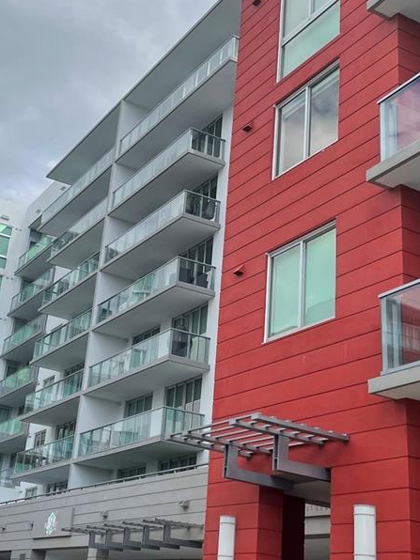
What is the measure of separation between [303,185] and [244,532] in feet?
17.0

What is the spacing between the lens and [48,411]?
119 feet

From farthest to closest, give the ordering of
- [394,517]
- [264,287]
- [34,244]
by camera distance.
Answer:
1. [34,244]
2. [264,287]
3. [394,517]

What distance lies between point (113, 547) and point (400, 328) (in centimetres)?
1714

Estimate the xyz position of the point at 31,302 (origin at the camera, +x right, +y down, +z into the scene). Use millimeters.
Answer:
(-9894, 1213, 47368)

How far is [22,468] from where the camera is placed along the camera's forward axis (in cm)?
4427

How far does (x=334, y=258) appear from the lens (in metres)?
12.3

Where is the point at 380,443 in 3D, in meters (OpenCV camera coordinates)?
(2.00, 1.92, 10.43)

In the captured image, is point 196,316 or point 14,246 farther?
point 14,246

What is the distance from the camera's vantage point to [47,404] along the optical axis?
118 ft

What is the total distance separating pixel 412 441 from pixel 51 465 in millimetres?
25463

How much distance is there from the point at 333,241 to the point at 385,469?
3.55 metres

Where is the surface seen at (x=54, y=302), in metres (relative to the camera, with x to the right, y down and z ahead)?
(-6.97, 0.98, 38.47)

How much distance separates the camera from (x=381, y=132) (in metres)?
11.8

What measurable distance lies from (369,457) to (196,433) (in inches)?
99.4

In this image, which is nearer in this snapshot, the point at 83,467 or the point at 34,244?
the point at 83,467

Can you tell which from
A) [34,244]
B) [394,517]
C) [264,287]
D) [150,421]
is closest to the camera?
[394,517]

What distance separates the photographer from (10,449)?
46.8m

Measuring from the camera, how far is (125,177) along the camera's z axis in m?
36.4

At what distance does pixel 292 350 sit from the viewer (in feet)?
41.1

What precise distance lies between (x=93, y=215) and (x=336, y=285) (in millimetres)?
26514

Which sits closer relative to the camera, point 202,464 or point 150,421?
point 202,464

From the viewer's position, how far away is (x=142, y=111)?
37094 mm
